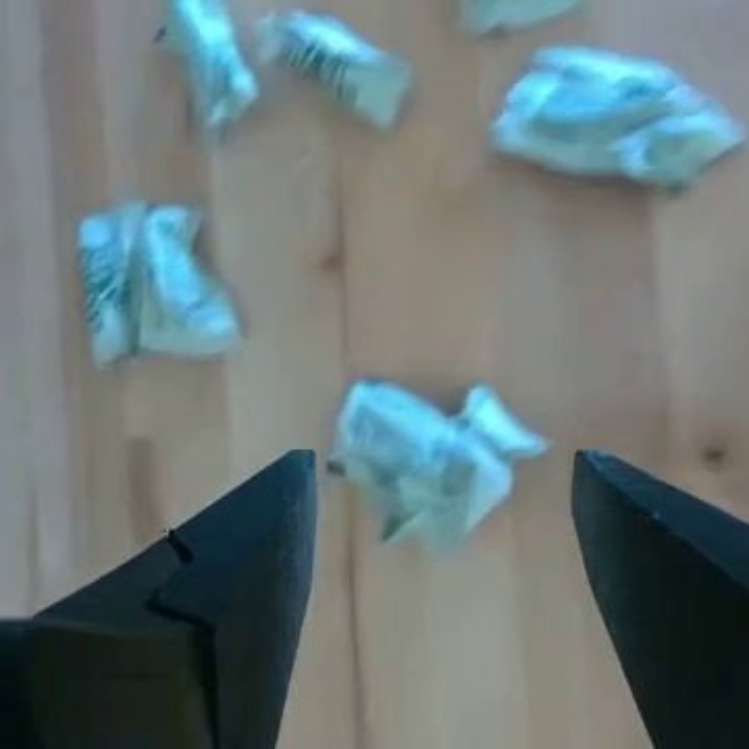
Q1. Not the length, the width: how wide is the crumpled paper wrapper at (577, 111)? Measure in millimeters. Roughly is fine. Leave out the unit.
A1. 31

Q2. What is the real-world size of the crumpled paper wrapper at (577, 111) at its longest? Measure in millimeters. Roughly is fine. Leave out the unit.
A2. 60

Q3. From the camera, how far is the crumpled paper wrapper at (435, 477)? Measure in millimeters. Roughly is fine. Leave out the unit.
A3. 182

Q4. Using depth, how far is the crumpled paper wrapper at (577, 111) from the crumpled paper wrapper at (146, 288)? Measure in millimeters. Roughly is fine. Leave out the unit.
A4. 139

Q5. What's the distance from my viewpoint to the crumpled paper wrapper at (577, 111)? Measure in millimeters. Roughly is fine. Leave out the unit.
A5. 173

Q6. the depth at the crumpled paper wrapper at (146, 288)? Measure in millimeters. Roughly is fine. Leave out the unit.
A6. 216

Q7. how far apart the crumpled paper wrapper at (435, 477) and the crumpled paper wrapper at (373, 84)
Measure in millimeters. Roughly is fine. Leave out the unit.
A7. 110

